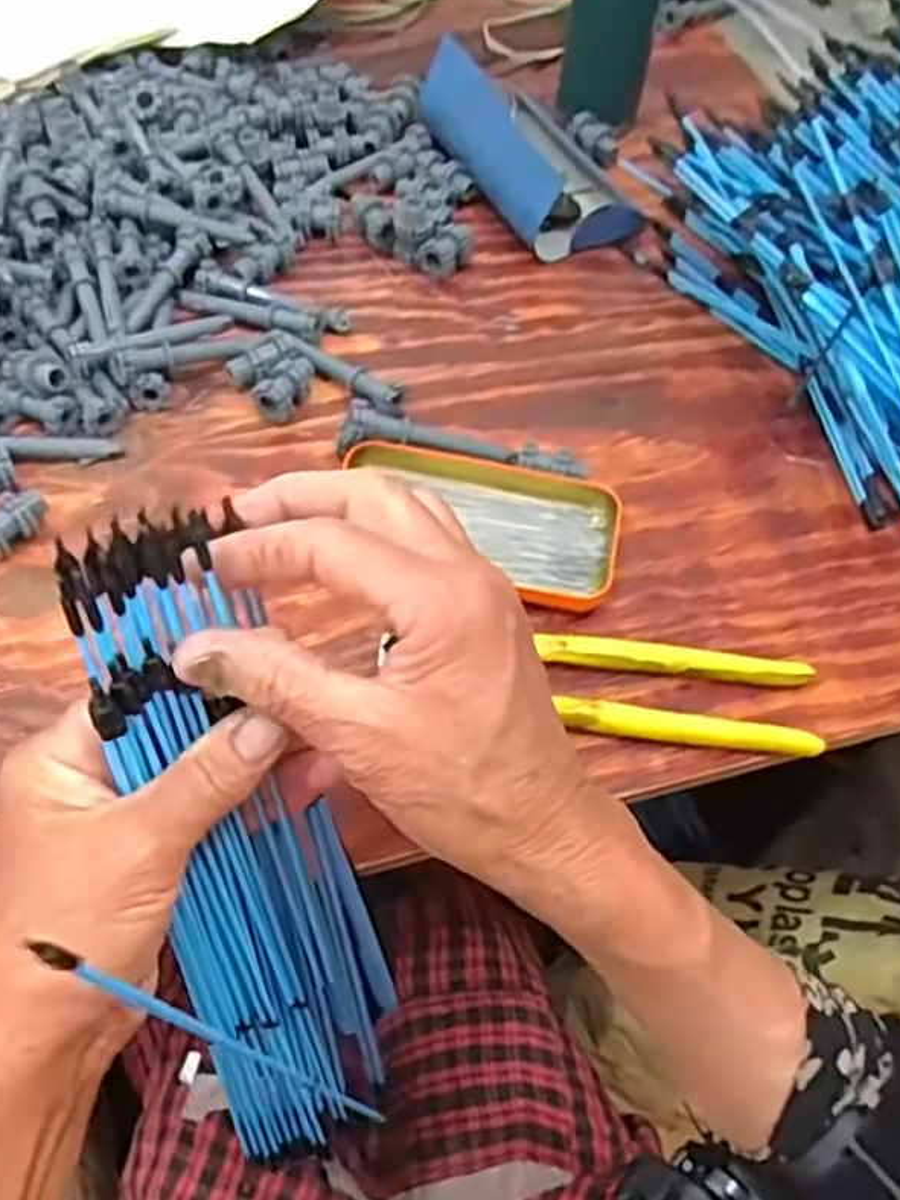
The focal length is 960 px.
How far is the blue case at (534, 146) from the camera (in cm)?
63.2
